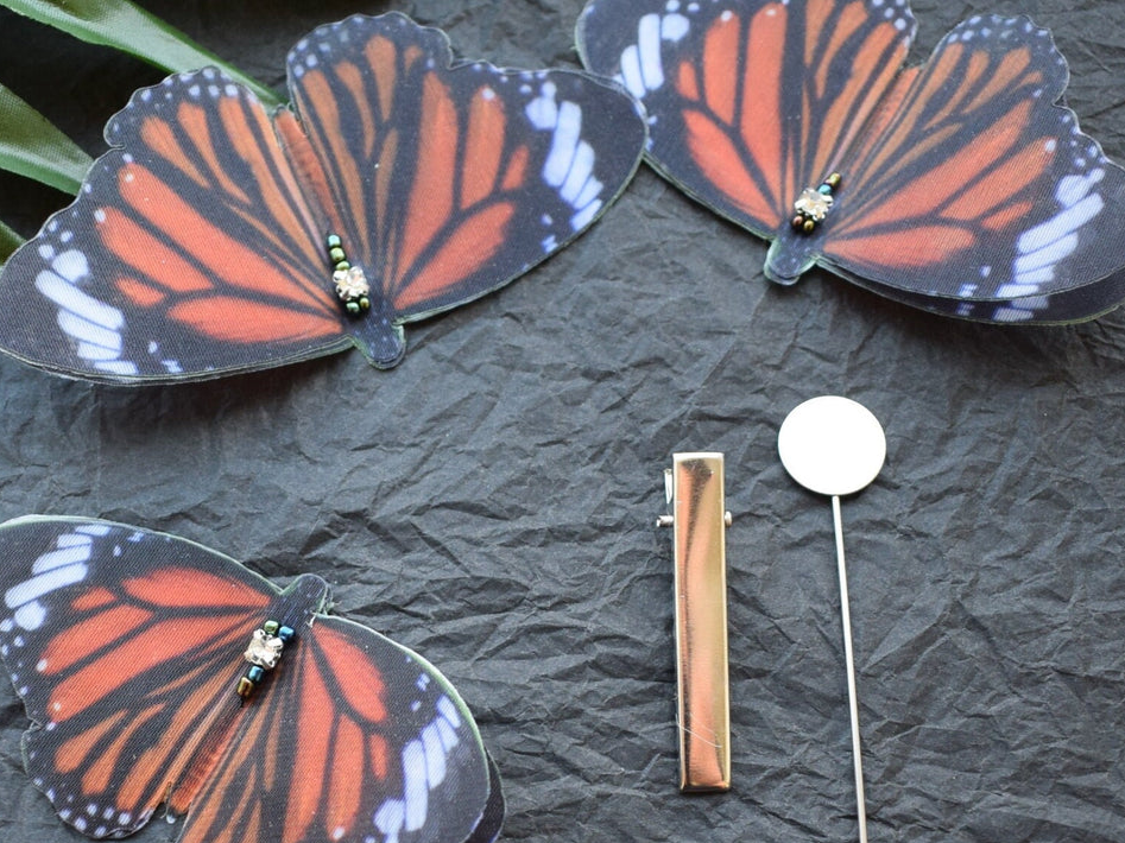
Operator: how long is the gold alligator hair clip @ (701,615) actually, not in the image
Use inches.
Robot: 1.8 in or so.
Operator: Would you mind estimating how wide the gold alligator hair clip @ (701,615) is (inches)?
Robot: Close to 0.3 in.
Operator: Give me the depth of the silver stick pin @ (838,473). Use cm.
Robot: Close to 29.5 cm.
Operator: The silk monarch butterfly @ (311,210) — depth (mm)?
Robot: Maybe 302 mm.
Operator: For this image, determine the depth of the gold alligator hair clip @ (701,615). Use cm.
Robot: Looks like 28.6 cm.
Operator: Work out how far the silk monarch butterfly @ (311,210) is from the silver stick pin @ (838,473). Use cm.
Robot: Roughly 8.5 cm.
